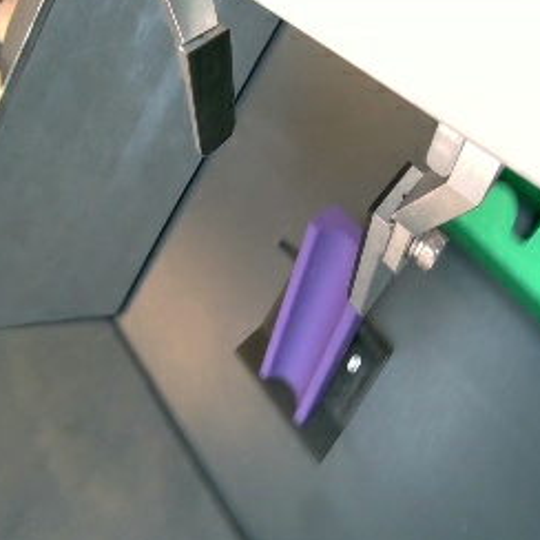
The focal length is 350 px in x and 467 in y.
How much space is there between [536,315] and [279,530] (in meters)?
0.291

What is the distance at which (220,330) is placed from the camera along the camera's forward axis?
417 mm

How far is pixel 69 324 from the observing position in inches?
18.36

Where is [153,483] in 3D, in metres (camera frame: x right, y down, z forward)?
(-0.131, 0.181, 0.386)

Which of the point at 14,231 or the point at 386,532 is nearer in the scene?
the point at 386,532

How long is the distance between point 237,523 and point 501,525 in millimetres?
257

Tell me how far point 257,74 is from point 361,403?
0.315 metres

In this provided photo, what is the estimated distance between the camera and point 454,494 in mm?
312

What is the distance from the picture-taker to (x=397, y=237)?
115 millimetres

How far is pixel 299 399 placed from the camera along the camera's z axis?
0.349m

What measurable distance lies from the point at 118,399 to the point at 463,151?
43.7cm

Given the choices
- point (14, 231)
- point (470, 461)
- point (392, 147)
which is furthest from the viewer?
point (14, 231)

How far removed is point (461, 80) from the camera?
0.074 m

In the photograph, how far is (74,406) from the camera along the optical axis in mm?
413

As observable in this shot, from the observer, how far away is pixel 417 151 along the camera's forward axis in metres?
0.352

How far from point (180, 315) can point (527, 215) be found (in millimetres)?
379

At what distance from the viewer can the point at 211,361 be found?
1.372 feet

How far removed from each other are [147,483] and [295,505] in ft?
0.547

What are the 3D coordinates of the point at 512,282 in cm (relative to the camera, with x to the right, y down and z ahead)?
(19.9, 0.7, 28.3)

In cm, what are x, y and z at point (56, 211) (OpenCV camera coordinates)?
(-26.6, -5.5, 42.4)

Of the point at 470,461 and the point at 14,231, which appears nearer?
the point at 470,461

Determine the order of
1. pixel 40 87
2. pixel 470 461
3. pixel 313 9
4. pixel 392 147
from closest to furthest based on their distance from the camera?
pixel 313 9 → pixel 470 461 → pixel 392 147 → pixel 40 87

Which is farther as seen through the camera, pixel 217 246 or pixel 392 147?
pixel 217 246
